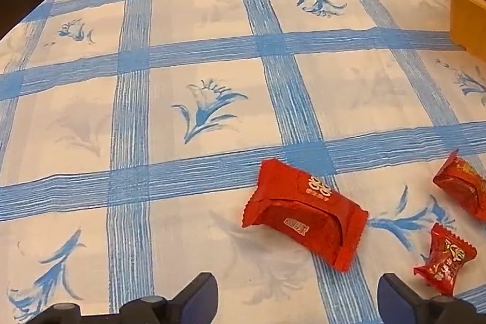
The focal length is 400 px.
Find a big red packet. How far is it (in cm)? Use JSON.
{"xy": [305, 211], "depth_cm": 20.5}
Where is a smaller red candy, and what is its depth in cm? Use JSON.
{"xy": [442, 264], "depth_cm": 20.1}
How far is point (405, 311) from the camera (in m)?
0.107
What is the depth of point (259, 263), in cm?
21.2
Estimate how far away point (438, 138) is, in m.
0.274
